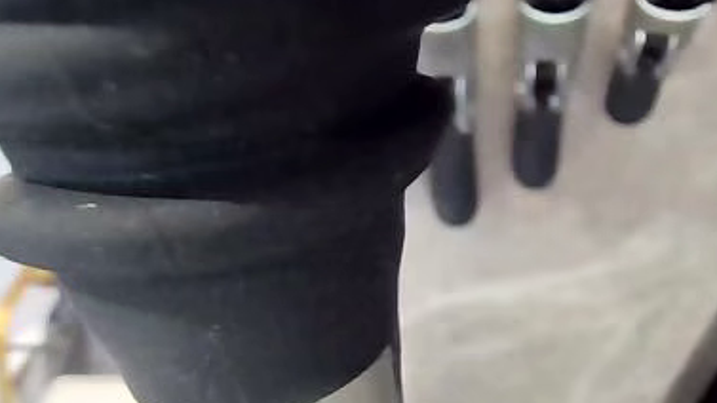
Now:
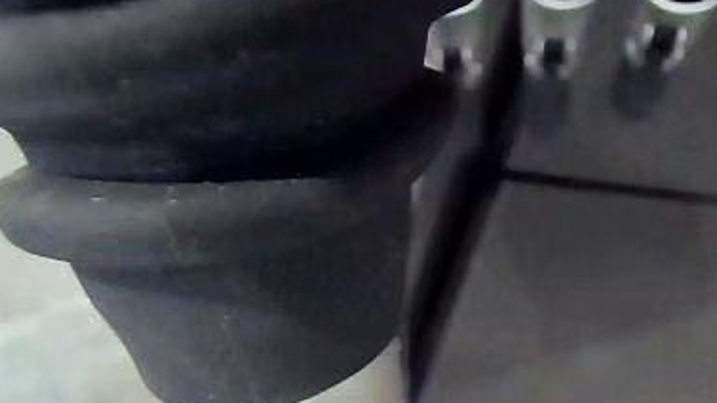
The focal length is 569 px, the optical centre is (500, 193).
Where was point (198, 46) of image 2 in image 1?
on the gripper
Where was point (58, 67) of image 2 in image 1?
on the gripper
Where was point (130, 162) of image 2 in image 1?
on the gripper
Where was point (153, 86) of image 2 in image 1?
on the gripper
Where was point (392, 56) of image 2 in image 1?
on the gripper
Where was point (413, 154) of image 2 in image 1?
on the gripper
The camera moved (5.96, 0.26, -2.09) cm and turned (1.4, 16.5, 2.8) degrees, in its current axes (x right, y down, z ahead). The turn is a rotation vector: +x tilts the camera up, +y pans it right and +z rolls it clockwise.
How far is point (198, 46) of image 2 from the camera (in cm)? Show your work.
In image 1: it moves with the camera, so can't triangulate
Estimated depth ≈ 4.9 cm
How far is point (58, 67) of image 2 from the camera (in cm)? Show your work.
In image 1: it moves with the camera, so can't triangulate
Estimated depth ≈ 4.8 cm
